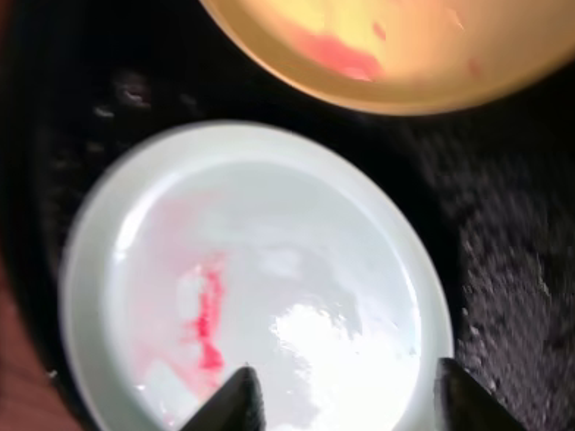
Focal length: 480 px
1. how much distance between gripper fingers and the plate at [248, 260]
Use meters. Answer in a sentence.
I'd put it at 0.131 metres.
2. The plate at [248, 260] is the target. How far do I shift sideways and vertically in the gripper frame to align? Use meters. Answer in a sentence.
It's 0.040 metres to the left and 0.033 metres down in the gripper's frame.
